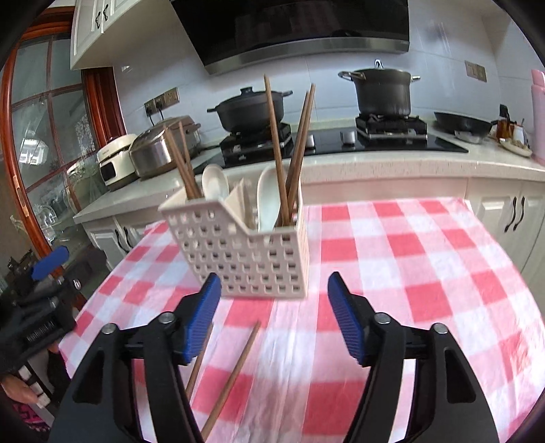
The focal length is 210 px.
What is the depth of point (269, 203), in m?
0.248
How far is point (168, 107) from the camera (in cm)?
92.7
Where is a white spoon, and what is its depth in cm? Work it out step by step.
Location: (214, 180)
Endpoints: (202, 183), (228, 181)
Size in pixels = √((228 − 202)² + (183 − 181)²) = 26 px
Actual size ≈ 3.3 cm
Depth = focal length × actual size ÷ size in pixels = 210 × 3.3 ÷ 26 = 26.7 cm
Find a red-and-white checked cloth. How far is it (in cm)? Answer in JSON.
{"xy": [424, 262], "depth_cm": 24.4}
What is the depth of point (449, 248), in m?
0.248
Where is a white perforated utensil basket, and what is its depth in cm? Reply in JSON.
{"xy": [254, 263], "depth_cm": 22.5}
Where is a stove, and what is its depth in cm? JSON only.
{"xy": [239, 148], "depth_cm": 64.1}
